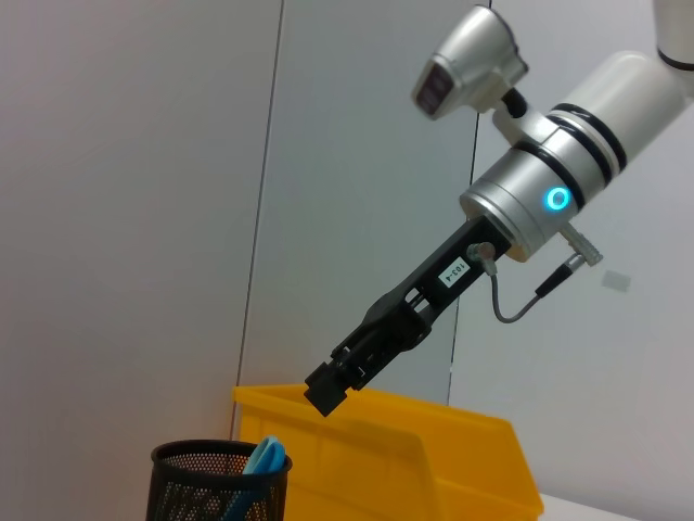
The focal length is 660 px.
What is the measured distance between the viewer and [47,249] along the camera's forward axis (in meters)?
0.441

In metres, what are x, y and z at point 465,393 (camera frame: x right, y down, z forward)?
(0.170, 0.177, 0.894)

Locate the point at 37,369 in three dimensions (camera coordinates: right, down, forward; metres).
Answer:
(-0.200, 0.071, 0.442)

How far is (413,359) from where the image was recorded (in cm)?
82.9

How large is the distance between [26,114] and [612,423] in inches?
27.39

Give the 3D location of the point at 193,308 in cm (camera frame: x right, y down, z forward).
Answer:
(-12.0, 3.8, 54.1)

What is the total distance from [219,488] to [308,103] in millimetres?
398

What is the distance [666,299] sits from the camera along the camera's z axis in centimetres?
77.0

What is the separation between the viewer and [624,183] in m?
0.810

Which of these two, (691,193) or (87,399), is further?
(691,193)

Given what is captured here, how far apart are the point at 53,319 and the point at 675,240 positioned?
2.189ft

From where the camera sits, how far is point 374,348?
407 millimetres

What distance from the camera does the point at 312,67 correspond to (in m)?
0.638

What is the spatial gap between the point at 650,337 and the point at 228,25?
579 millimetres

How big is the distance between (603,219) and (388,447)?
50.0 centimetres

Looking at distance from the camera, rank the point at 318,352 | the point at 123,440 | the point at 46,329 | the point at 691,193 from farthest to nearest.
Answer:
the point at 691,193 > the point at 318,352 > the point at 123,440 > the point at 46,329

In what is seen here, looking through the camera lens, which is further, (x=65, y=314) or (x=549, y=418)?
(x=549, y=418)

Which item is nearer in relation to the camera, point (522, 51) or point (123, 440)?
point (123, 440)

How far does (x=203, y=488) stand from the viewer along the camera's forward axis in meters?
0.347

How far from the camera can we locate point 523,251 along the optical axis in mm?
405

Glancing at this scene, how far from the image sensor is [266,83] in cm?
59.0

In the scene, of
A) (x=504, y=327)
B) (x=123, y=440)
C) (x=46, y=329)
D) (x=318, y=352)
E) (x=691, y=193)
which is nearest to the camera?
(x=46, y=329)

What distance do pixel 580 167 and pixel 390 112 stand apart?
381 mm
